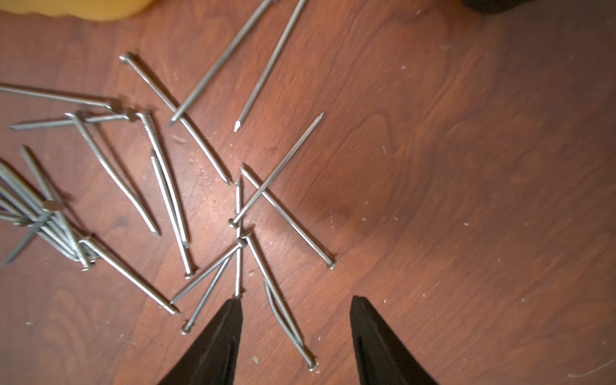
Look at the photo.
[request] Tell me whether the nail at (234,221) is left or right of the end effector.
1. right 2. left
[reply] 2
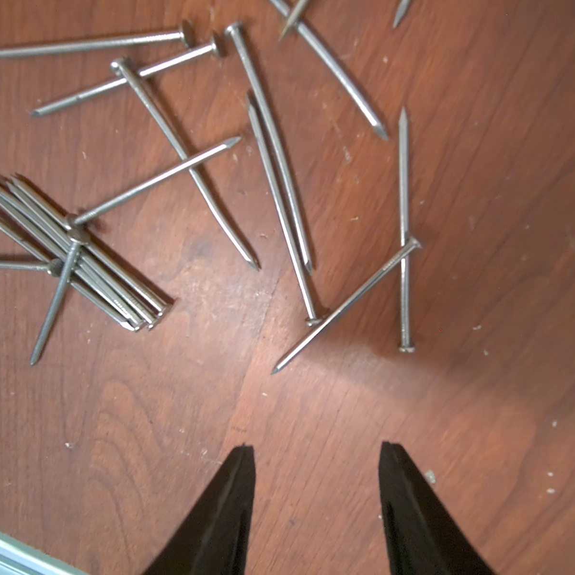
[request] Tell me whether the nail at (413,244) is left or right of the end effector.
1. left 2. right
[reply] 2
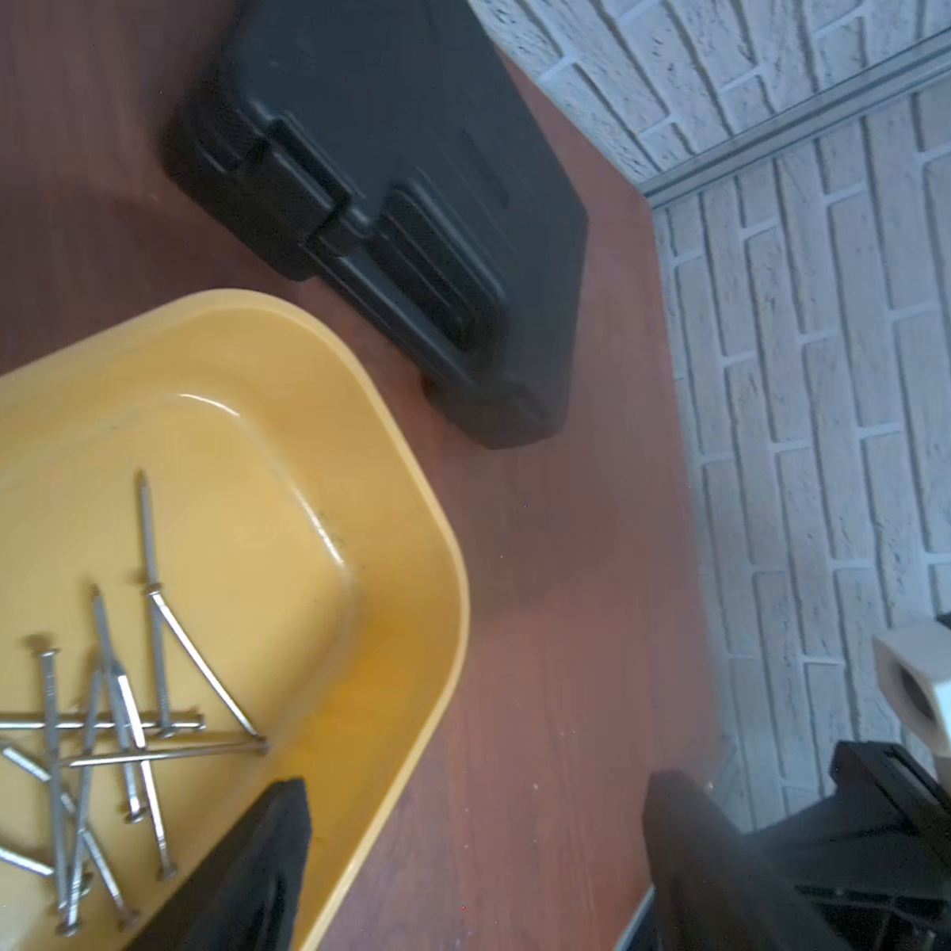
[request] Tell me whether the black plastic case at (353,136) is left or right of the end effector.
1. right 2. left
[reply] 2
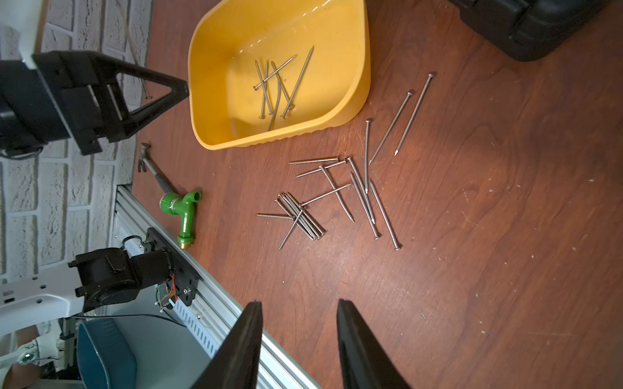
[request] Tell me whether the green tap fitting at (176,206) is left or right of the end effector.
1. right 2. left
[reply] 2
